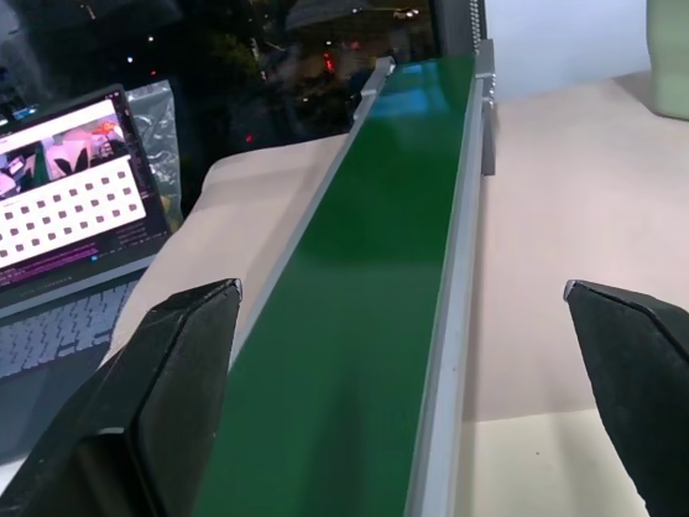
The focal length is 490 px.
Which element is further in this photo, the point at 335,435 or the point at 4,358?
the point at 4,358

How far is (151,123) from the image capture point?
2.692ft

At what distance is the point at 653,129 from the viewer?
387 mm

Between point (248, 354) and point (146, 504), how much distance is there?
0.374ft

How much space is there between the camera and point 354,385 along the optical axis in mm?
155

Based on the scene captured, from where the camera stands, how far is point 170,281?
1.275ft

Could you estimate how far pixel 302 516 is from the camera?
0.404 ft

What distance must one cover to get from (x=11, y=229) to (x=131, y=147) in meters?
0.169

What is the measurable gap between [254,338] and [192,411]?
4.28 inches

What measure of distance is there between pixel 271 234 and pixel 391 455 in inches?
11.49

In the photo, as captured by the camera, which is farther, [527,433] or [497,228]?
[497,228]

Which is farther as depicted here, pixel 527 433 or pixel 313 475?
pixel 527 433

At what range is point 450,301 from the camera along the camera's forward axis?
18.1 centimetres

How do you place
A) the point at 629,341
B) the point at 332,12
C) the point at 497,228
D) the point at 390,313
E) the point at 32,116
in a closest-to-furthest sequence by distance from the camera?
the point at 629,341 < the point at 390,313 < the point at 497,228 < the point at 32,116 < the point at 332,12

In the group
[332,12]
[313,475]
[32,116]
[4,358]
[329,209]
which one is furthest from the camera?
[332,12]

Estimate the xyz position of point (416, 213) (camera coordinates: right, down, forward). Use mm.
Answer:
(34, -21, 232)

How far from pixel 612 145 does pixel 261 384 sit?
0.351 metres

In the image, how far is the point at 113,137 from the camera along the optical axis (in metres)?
0.594

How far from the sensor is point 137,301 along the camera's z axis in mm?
379

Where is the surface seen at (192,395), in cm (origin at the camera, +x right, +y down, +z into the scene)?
(-2.4, 2.1, 7.6)

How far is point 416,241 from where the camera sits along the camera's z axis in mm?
212

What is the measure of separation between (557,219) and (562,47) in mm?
426

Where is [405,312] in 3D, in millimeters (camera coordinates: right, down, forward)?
(22, 20, 177)
